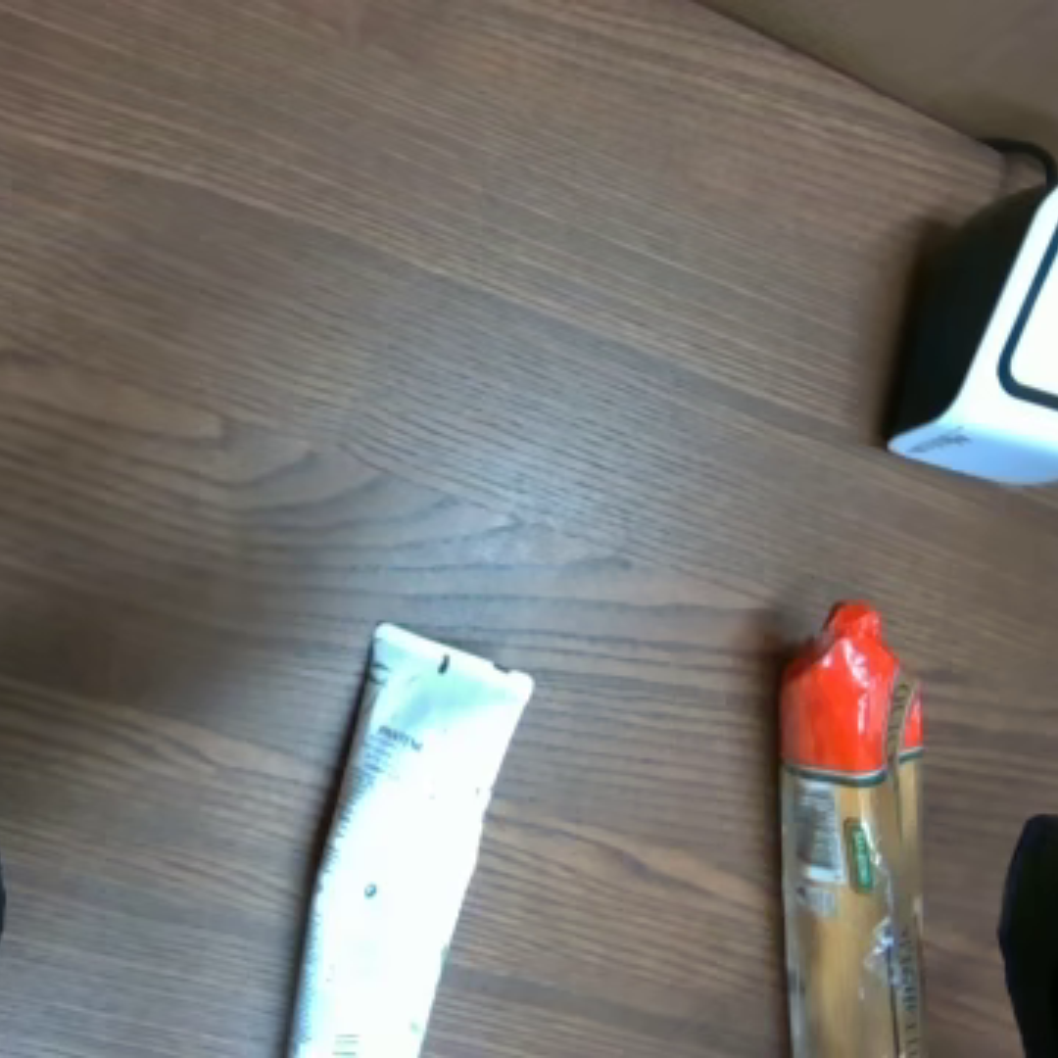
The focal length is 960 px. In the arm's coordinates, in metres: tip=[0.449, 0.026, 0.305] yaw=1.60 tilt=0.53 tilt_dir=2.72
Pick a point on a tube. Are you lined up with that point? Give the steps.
Tube: at (439, 703)
Going straight down, the gripper lands at: (297, 626)
Gap right in the picture: about 0.056 m
Gap up in the picture: about -0.032 m
Picture right, in the arm's axes = (cos(yaw), sin(yaw)) = (cos(1.60), sin(1.60)) = (-0.029, 1.000)
Picture up, in the arm's axes = (-sin(yaw), cos(yaw)) = (-1.000, -0.029)
Move = gap right * picture right + gap up * picture up = 0.056 * (-0.029, 1.000) + (-0.032) * (-1.000, -0.029) = (0.030, 0.057) m
Target = tip + move = (0.449, 0.026) + (0.030, 0.057) = (0.479, 0.083) m
Distance to move = sqrt(0.030^2 + 0.057^2) = 0.064 m
Lined up (within 0.02 m)? 0.064 >= 0.02, so no
